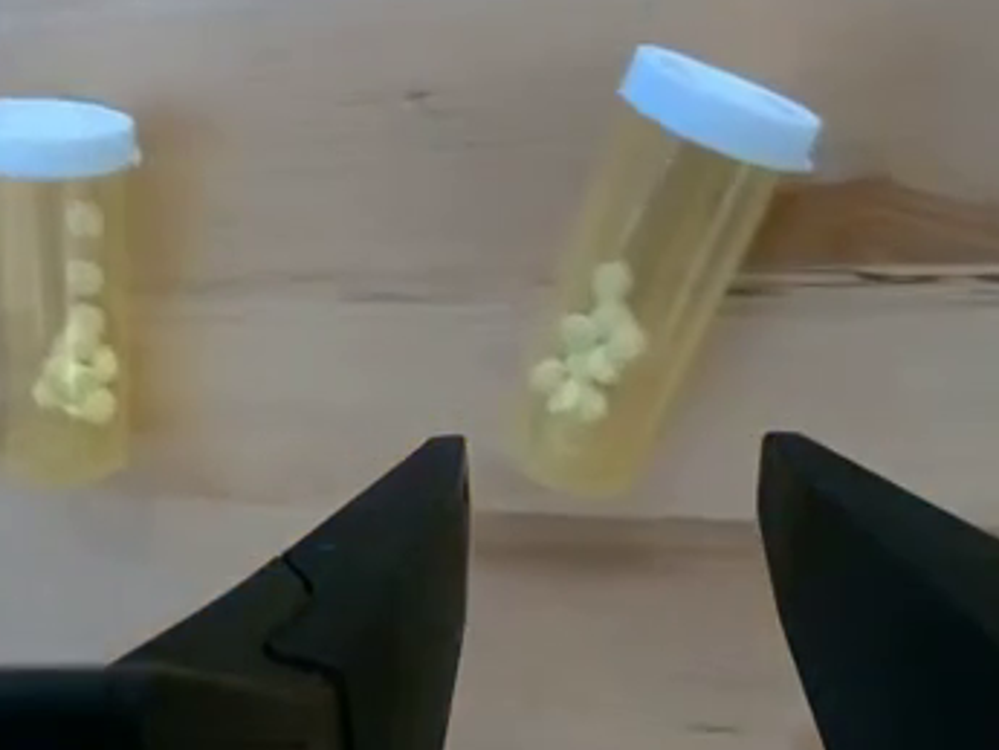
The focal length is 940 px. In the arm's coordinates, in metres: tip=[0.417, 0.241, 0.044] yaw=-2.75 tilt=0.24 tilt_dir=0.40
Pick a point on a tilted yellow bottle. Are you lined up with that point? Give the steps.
Tilted yellow bottle: at (644, 282)
Where the gripper would land: (674, 331)
Error right in the picture: about -0.005 m
Error up in the picture: about 0.008 m
Picture right, in the arm's axes = (cos(yaw), sin(yaw)) = (cos(-2.75), sin(-2.75)) = (-0.924, -0.382)
Picture up, in the arm's axes = (-sin(yaw), cos(yaw)) = (0.382, -0.924)
Move = error right * picture right + error up * picture up = -0.005 * (-0.924, -0.382) + 0.008 * (0.382, -0.924) = (0.008, -0.005) m
Target = tip + move = (0.417, 0.241) + (0.008, -0.005) = (0.425, 0.236) m
Length of the move = sqrt(0.008^2 + (-0.005)^2) = 0.009 m
Lined up (within 0.02 m)? 0.009 < 0.02, so yes
